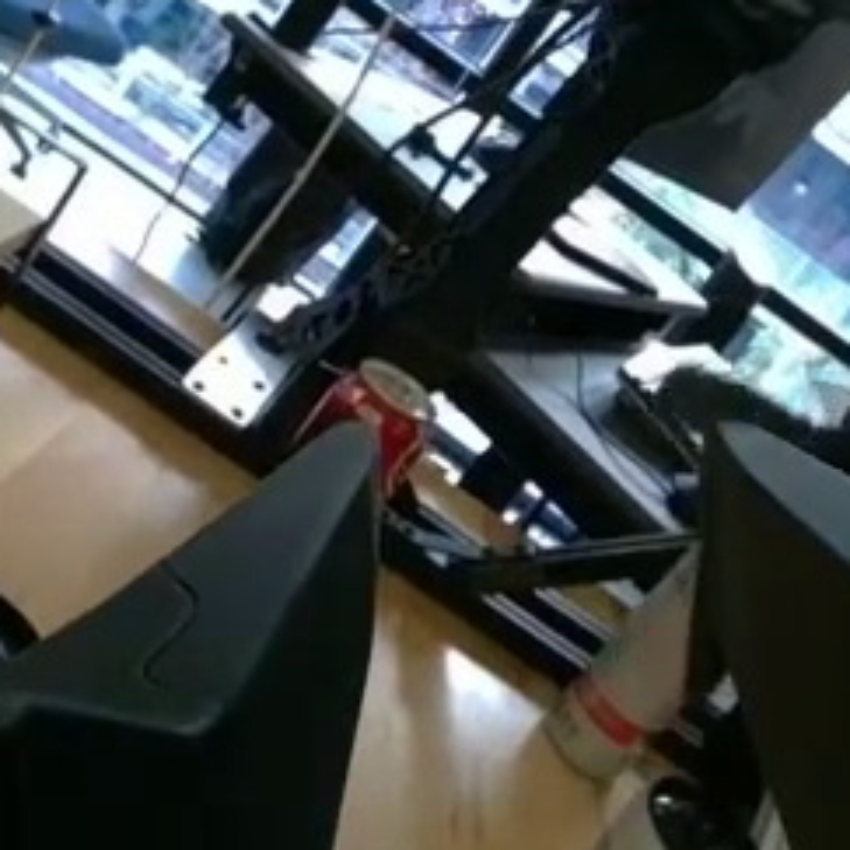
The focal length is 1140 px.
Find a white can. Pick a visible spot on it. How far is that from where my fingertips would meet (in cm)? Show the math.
Where the fingertips would meet: at (538, 469), depth ≈ 11.0 cm
White can: at (620, 697), depth ≈ 66.5 cm
Ahead = object depth - fingertip depth = 66.5 - 11.0 = 55.5 cm
Right of the fingertips ≈ 10.0 cm
Down from the fingertips ≈ 23.2 cm
Distance = √(ahead² + right² + down²) = √(55.5² + 10.0² + 23.2²) = 61.0 cm
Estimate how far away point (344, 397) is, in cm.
64.4
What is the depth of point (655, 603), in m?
0.669
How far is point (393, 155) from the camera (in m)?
1.087
